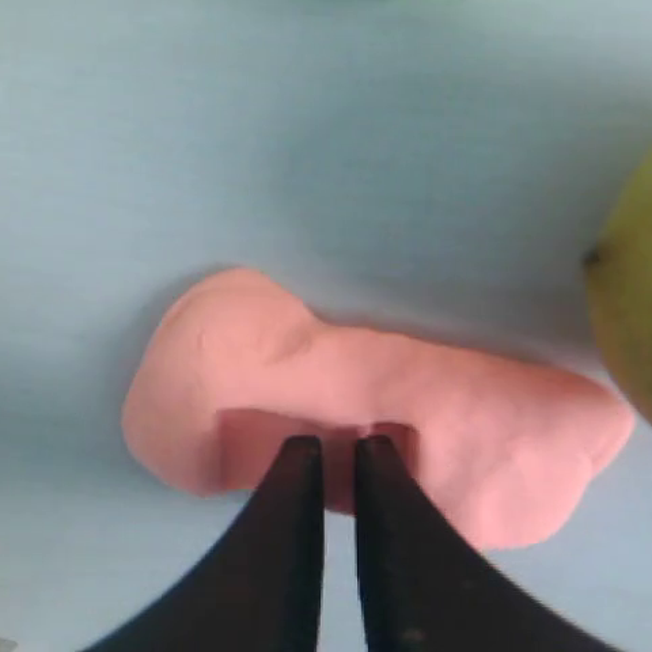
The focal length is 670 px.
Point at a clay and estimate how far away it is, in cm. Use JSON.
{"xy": [503, 438], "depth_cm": 12.0}
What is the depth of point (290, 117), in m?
0.118
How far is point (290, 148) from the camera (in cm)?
12.0
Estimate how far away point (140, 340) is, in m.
0.130
